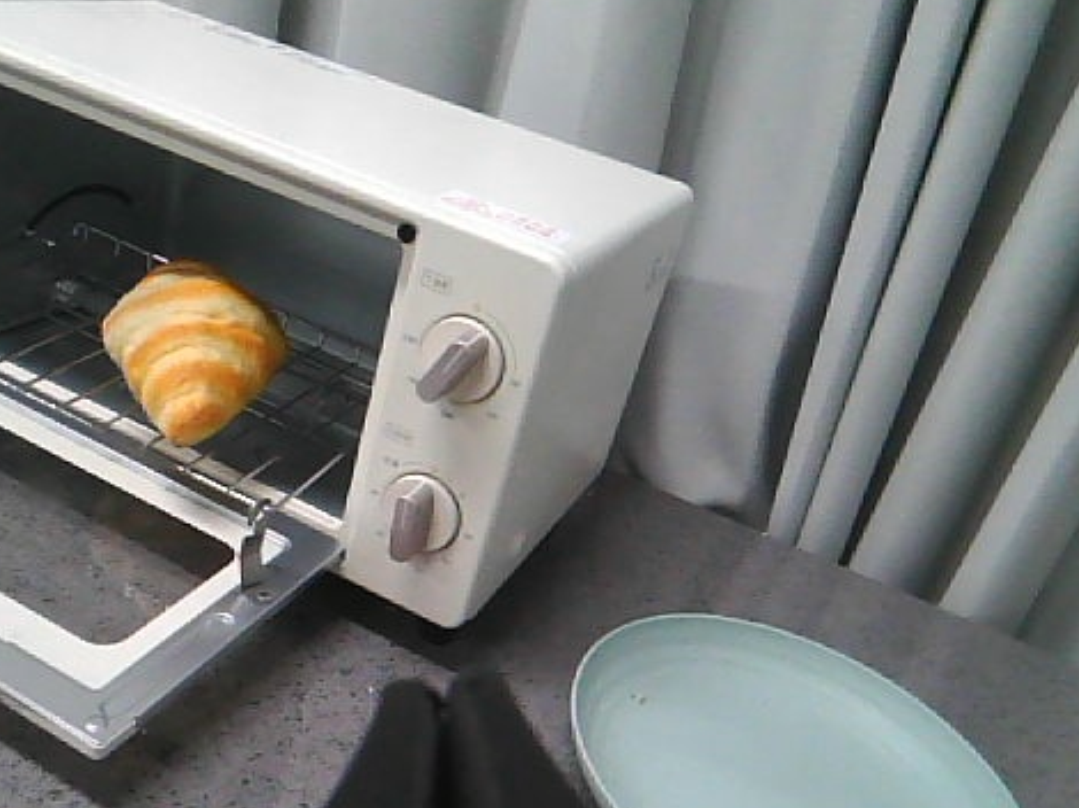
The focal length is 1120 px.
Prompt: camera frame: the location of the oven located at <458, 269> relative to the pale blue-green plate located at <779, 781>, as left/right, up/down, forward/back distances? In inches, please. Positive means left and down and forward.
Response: [5.6, -8.6, -2.1]

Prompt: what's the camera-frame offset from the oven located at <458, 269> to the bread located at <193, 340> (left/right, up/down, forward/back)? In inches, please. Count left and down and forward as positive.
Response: [4.7, 0.9, 2.5]

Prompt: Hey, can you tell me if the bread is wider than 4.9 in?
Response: nope

